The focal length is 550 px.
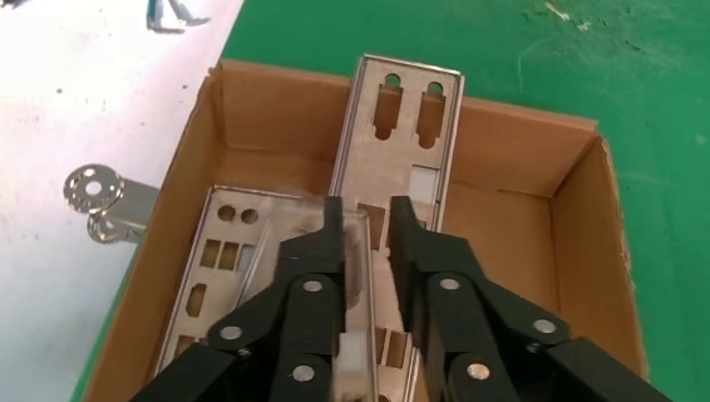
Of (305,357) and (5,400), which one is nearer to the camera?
(305,357)

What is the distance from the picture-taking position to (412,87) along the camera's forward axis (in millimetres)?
241

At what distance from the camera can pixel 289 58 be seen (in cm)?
32.1

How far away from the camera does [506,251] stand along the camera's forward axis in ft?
0.888

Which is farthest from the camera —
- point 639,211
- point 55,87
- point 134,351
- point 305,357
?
point 55,87

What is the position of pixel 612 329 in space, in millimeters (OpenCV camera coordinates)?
(99, 50, 214)

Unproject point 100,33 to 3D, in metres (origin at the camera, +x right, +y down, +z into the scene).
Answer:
(-0.219, -0.144, 0.459)

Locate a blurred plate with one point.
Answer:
[358, 329]

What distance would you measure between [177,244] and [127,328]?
4.6 cm

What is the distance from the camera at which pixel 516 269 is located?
0.266 m

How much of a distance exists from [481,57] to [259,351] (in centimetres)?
28.2

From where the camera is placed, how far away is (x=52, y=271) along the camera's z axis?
1.058 feet

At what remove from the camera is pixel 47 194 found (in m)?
0.355

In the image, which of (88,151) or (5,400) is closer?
(5,400)

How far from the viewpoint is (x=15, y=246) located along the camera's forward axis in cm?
32.9

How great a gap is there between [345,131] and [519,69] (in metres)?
0.154

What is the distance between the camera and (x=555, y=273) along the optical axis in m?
0.268

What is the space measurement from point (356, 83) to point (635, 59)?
0.705 feet
